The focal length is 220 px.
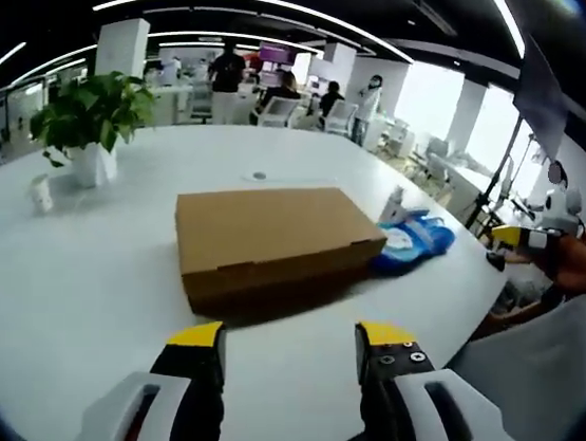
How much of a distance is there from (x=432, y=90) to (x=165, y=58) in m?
6.789

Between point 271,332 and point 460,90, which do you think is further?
point 460,90

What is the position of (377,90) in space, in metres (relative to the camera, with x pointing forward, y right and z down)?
(3.084, 1.400, -2.170)

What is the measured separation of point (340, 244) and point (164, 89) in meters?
3.340

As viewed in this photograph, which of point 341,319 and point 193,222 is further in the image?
point 341,319

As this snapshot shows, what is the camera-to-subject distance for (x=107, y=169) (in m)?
0.429

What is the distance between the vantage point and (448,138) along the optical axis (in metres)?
3.718

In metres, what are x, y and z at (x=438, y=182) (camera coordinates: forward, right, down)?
(3.220, 2.498, -0.671)

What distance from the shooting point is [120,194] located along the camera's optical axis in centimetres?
41.9

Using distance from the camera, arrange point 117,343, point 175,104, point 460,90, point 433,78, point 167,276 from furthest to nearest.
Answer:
point 433,78
point 460,90
point 175,104
point 167,276
point 117,343

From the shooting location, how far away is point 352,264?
1.076ft

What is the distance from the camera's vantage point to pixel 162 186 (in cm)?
47.6

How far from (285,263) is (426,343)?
272 mm

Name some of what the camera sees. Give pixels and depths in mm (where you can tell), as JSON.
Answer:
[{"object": "closed brown cardboard shoe box", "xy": [269, 241], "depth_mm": 270}, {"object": "small cup", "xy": [42, 191]}, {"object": "round white table", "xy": [53, 281]}, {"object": "potted plant", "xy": [90, 117]}, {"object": "blue wipes pack", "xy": [412, 239], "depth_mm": 445}]

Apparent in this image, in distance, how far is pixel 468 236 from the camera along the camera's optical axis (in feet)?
2.037

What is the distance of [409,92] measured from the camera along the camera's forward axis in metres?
4.335

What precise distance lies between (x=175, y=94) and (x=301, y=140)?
2.563 metres

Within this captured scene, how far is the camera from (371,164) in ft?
3.116
